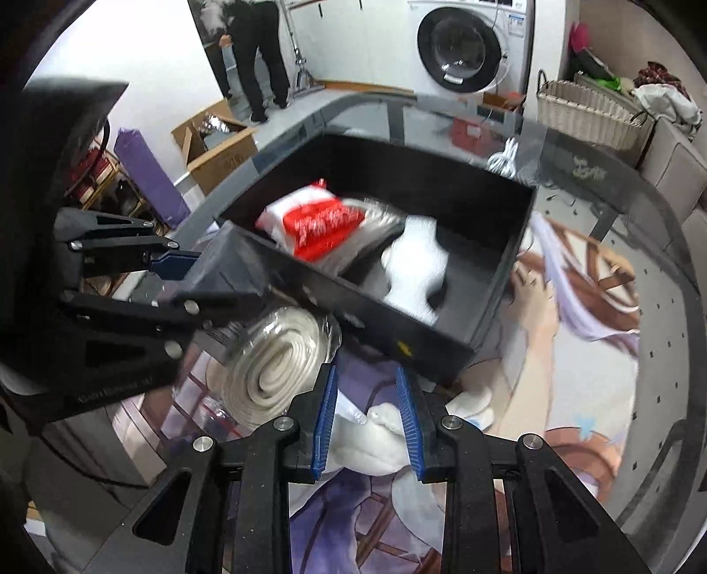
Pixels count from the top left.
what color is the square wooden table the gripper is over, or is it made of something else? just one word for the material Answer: glass
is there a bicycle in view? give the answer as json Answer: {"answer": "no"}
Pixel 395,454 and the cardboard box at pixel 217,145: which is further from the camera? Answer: The cardboard box at pixel 217,145.
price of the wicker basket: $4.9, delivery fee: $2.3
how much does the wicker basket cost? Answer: it's $4.9
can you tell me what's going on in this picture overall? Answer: a robot gripper with blue-tipped fingers is hovering over a glass table that has a printed illustration on it. on the table there's an open black box holding a few items, with a coiled pale thing in clear plastic next to it. in the background you can see a washing machine, a wicker basket and someone in dark trousers.
